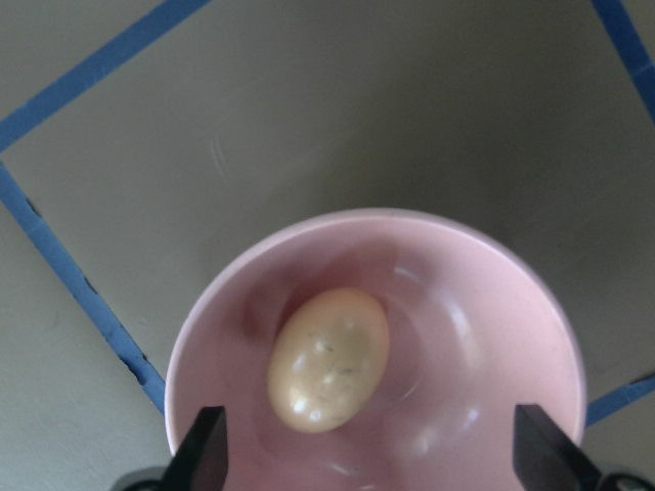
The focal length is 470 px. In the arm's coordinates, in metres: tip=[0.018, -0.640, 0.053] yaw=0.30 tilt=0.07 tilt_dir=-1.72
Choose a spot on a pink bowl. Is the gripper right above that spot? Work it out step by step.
Pink bowl: at (483, 342)
Going straight down, the gripper lands at: (364, 391)
Gap right in the image ~ 0.047 m
Gap up in the image ~ 0.015 m
Image right, in the arm's axes = (cos(yaw), sin(yaw)) = (cos(0.30), sin(0.30)) = (0.955, 0.296)
Image up, in the arm's axes = (-sin(yaw), cos(yaw)) = (-0.296, 0.955)
Move = gap right * image right + gap up * image up = 0.047 * (0.955, 0.296) + 0.015 * (-0.296, 0.955) = (0.040, 0.028) m
Target = tip + move = (0.018, -0.640) + (0.040, 0.028) = (0.058, -0.612) m
Length of the move = sqrt(0.040**2 + 0.028**2) = 0.049 m
Lined up (within 0.02 m)? 0.049 >= 0.02, so no
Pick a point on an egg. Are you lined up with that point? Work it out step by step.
Egg: at (331, 350)
Going straight down, the gripper lands at: (364, 391)
Gap right in the image ~ -0.012 m
Gap up in the image ~ 0.015 m
Image right, in the arm's axes = (cos(yaw), sin(yaw)) = (cos(0.30), sin(0.30)) = (0.955, 0.296)
Image up, in the arm's axes = (-sin(yaw), cos(yaw)) = (-0.296, 0.955)
Move = gap right * image right + gap up * image up = -0.012 * (0.955, 0.296) + 0.015 * (-0.296, 0.955) = (-0.016, 0.011) m
Target = tip + move = (0.018, -0.640) + (-0.016, 0.011) = (0.002, -0.629) m
Length of the move = sqrt((-0.016)**2 + 0.011**2) = 0.019 m
Lined up (within 0.02 m)? 0.019 < 0.02, so yes
